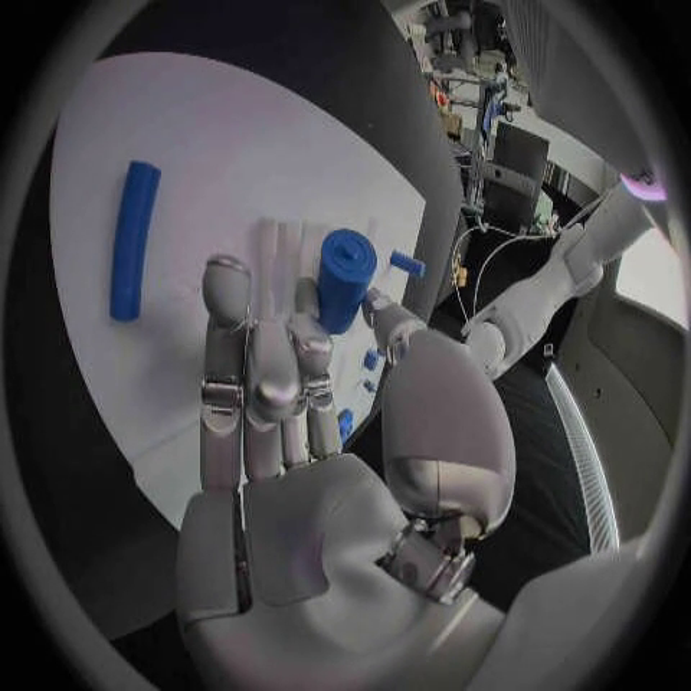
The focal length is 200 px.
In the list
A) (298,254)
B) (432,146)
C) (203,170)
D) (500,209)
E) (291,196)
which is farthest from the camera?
(500,209)

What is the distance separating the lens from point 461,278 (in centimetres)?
150.1

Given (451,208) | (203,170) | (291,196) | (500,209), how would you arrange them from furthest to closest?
(500,209), (451,208), (291,196), (203,170)

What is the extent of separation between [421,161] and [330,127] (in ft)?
0.612

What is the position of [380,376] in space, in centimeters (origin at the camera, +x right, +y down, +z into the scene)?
(8.3, 5.3, 40.1)

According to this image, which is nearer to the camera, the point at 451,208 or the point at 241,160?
the point at 241,160

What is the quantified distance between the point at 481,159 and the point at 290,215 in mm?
1255

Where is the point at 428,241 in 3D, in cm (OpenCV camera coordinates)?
(17.0, -16.3, 33.7)

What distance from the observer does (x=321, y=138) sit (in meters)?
0.101

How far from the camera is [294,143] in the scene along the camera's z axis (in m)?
0.090

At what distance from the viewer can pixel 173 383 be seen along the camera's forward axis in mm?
88

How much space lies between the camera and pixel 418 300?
1.373 feet

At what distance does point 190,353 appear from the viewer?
0.302ft

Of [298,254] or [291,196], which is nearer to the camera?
[291,196]

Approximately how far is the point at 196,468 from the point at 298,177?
19.1cm

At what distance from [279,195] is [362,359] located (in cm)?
21.2

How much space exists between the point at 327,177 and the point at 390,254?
5.23 inches

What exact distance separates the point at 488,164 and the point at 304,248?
1.217 m

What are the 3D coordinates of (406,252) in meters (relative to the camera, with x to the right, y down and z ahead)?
(0.097, -0.110, 0.267)

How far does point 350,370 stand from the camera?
0.870 feet

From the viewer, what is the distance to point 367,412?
1.349ft

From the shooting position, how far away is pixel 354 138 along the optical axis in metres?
0.120

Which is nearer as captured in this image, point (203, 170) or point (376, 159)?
point (203, 170)
